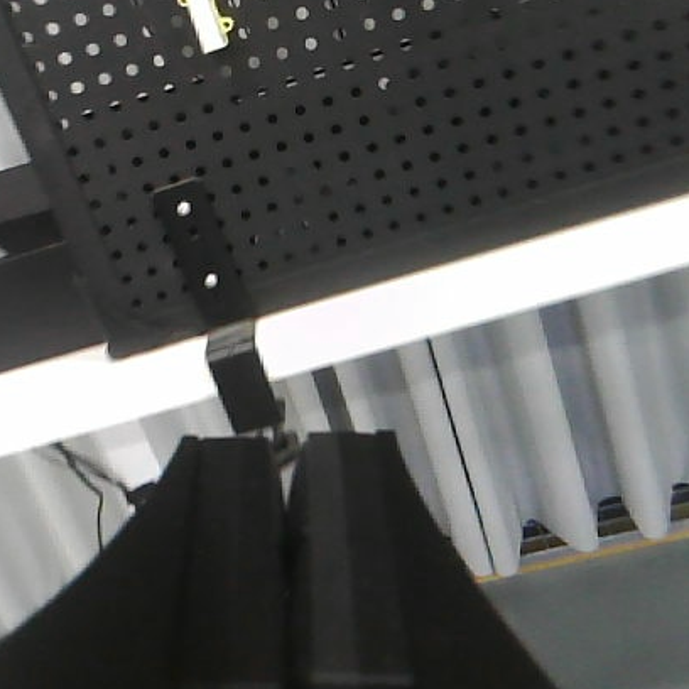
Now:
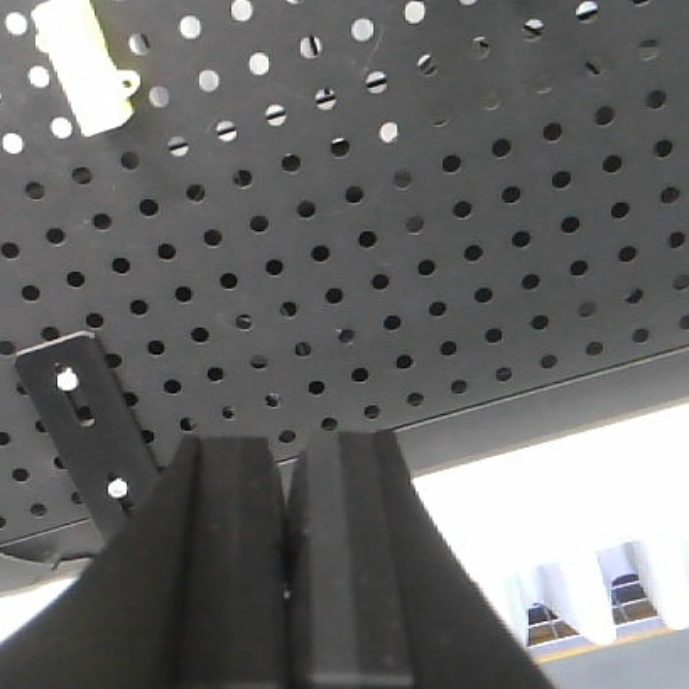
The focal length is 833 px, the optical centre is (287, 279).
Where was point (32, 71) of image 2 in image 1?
[173, 18]
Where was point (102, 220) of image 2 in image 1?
[208, 107]
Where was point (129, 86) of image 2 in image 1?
[227, 26]
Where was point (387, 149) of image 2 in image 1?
[376, 64]
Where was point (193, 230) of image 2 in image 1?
[261, 114]
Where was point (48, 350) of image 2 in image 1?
[172, 189]
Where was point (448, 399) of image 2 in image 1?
[415, 225]
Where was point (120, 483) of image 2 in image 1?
[212, 278]
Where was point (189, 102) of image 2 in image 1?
[261, 35]
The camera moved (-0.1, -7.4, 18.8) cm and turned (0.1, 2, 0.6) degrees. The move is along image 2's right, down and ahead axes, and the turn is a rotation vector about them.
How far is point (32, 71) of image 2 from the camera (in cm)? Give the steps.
Same point in image 1: (173, 18)
Lens distortion: small
Corrected for the turn = (173, 18) rotated by (-0.1, -2, -0.6) degrees = (141, 20)
Parallax in x = 141 − 32 = 109 px
Pixels from centre = 141 − 287 = -146 px
Depth = (focal length × move right − pixels from centre × move ahead) ÷ parallax = (833 × (-0.1) − (-146) × 18.8) ÷ 109 = (-83.3 − (-2744.8)) ÷ 109 = 2661.5 ÷ 109 = 24.4 cm
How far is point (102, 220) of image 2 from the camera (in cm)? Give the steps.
Same point in image 1: (208, 107)
Lens distortion: small
Corrected for the turn = (208, 107) rotated by (-0.1, -2, -0.6) degrees = (177, 109)
Parallax in y = 109 − 220 = -111 px
Pixels from centre = 109 − 279 = -170 px
Depth = (focal length × move down − pixels from centre × move ahead) ÷ parallax = (833 × (-7.4) − (-170) × 18.8) ÷ (-111) = (-6164.2 − (-3196)) ÷ (-111) = -2968.2 ÷ (-111) = 26.7 cm
